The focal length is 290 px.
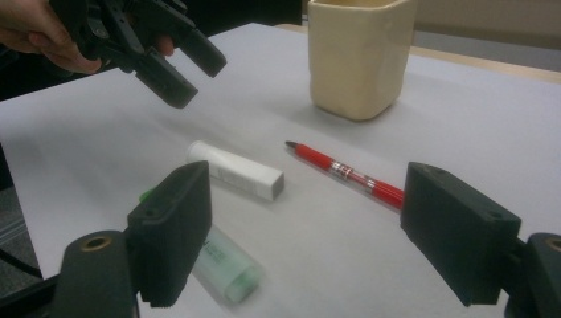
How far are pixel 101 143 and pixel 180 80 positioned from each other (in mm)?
175

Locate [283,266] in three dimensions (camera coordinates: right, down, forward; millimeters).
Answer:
(2, 69, 185)

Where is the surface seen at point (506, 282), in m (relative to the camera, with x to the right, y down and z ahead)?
(0.053, 0.029, 0.066)

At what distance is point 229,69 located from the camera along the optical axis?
44.8cm

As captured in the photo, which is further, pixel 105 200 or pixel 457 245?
pixel 105 200

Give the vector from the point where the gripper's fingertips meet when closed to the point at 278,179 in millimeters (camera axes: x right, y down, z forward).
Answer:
(-10, 9, 111)

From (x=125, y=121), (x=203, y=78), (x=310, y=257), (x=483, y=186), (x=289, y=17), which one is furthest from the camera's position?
(x=289, y=17)

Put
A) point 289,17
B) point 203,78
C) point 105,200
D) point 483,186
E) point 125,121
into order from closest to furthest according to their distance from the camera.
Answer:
point 483,186
point 105,200
point 125,121
point 203,78
point 289,17

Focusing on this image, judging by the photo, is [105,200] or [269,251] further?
[105,200]

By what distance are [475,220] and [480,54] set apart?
1.773 metres

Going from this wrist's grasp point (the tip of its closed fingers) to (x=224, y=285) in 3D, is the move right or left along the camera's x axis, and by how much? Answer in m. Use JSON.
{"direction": "left", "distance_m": 0.040}

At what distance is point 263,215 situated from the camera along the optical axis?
21.9 centimetres

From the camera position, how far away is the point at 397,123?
0.299 meters

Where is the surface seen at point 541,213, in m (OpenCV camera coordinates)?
(0.183, 0.038, 0.199)

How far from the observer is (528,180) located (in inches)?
8.84

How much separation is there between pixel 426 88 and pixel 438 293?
10.54 inches

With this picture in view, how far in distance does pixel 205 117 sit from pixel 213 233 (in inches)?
7.24

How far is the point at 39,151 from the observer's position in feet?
1.021

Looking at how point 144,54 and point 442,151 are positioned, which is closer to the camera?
point 144,54

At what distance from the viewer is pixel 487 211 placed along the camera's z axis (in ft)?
0.222

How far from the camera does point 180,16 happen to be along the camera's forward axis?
249 millimetres

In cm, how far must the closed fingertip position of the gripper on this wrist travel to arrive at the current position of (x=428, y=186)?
4.5

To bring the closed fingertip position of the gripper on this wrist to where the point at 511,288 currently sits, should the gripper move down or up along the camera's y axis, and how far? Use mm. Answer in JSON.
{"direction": "down", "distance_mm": 23}

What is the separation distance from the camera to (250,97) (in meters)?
0.373

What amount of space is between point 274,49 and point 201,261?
1.368ft

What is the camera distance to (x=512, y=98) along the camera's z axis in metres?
0.320
